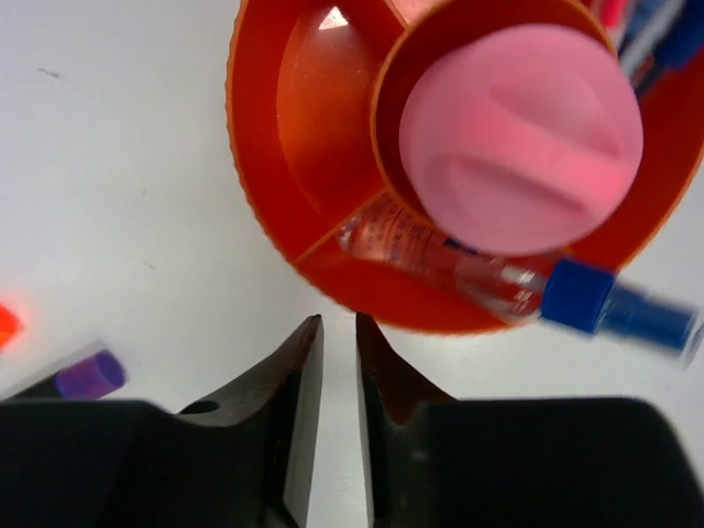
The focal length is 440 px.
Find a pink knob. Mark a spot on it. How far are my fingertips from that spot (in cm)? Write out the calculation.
Where the fingertips would meet: pixel (338, 323), depth ≈ 14.9 cm
Pink knob: pixel (521, 134), depth ≈ 8.1 cm
Forward = object depth − fingertip depth = 8.1 − 14.9 = -6.8 cm
Right of the fingertips ≈ 3.7 cm
Down from the fingertips ≈ -4.4 cm
Straight-line distance = √(forward² + right² + down²) = √((-6.8)² + 3.7² + (-4.4)²) = 8.9 cm
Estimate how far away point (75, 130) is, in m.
0.226
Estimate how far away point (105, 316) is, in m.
0.264
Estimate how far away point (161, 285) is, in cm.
25.7
